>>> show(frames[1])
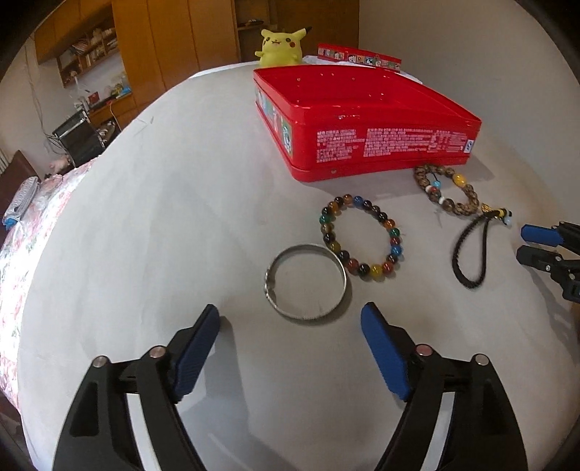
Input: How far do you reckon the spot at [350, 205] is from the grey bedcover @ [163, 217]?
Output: ~15.5 centimetres.
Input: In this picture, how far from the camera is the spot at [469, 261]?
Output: ~13.0 centimetres.
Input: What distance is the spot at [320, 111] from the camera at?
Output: ~13.3 centimetres.
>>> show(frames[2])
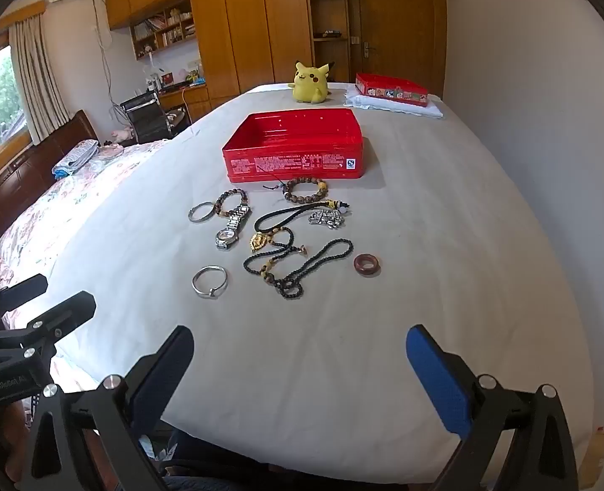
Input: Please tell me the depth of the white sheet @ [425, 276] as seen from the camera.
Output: ~28.0 centimetres.
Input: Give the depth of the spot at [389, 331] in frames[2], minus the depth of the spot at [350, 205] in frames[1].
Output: 7.1 centimetres.
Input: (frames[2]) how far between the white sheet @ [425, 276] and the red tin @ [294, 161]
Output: ~27.8 centimetres.
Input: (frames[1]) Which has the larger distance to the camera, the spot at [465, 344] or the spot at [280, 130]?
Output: The spot at [280, 130].
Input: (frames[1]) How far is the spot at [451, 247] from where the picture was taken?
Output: ~13.8 centimetres.
